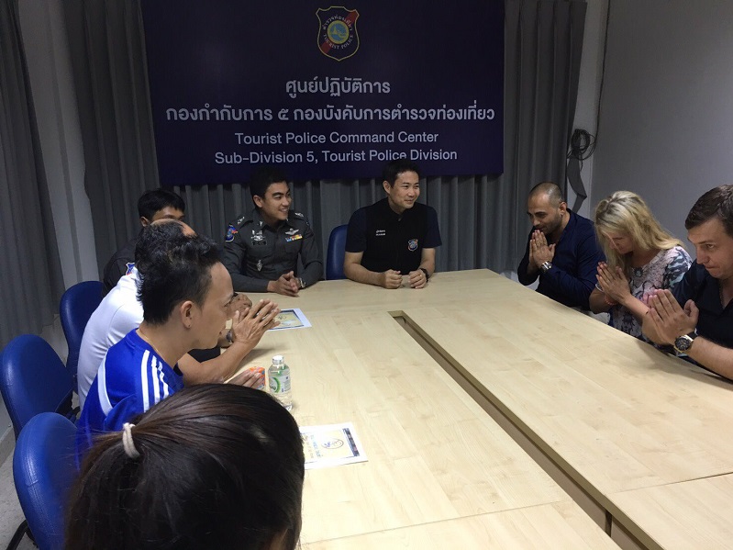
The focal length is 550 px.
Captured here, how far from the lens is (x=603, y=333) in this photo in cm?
209

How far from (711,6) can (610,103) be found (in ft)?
3.25

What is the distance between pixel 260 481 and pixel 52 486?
69 centimetres

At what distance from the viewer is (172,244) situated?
133cm

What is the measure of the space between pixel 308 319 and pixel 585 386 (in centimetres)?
116

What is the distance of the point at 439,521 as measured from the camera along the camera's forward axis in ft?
3.47

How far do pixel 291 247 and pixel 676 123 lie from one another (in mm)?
2519

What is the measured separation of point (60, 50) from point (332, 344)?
8.66 ft

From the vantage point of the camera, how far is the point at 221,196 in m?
3.62

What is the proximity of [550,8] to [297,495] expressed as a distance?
4119 mm

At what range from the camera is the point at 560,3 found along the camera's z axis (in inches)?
152

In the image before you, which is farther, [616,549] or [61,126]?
[61,126]

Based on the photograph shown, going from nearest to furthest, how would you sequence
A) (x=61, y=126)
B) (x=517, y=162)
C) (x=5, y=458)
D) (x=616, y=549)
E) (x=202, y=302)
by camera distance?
(x=616, y=549), (x=202, y=302), (x=5, y=458), (x=61, y=126), (x=517, y=162)

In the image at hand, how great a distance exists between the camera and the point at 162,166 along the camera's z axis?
3.46 m

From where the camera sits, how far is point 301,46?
350 centimetres

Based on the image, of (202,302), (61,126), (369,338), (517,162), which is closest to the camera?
(202,302)

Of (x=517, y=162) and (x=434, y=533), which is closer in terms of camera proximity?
(x=434, y=533)

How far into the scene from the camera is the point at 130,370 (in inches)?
48.0

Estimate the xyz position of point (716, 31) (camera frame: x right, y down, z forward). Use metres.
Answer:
(1.97, -1.37, 3.10)

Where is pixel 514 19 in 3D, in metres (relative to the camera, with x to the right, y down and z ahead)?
(1.03, -1.77, 3.82)

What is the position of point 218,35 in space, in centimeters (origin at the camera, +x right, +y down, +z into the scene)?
(-91, -147, 338)

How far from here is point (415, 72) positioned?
12.2 ft

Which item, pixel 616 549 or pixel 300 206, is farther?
pixel 300 206
